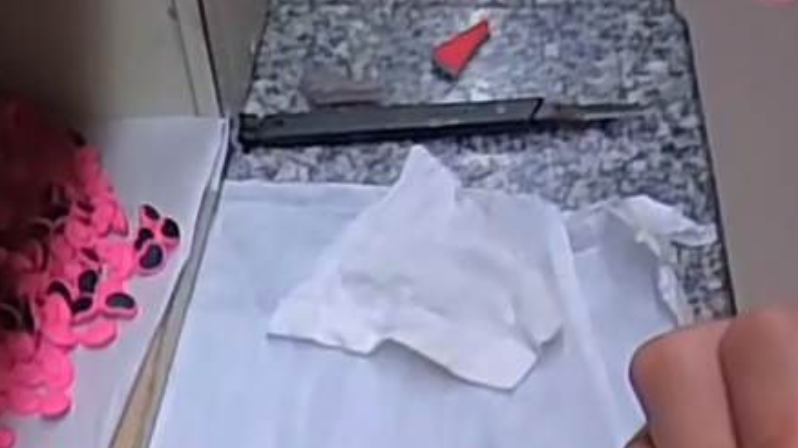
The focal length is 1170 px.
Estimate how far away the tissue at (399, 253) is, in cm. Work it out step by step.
Edges: (336, 236), (553, 339)
Actual size ≈ 8.6 cm
Apparent size = √((553 − 336)² + (339 − 236)²) = 240 px
Distance = focal length × actual size / apparent size = 1170 × 8.6 / 240 = 41.9 cm
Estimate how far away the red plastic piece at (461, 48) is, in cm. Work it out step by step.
Edges: (433, 65), (489, 26)
Actual size ≈ 3.0 cm
Apparent size = √((489 − 433)² + (65 − 26)²) = 68 px
Distance = focal length × actual size / apparent size = 1170 × 3.0 / 68 = 51.6 cm
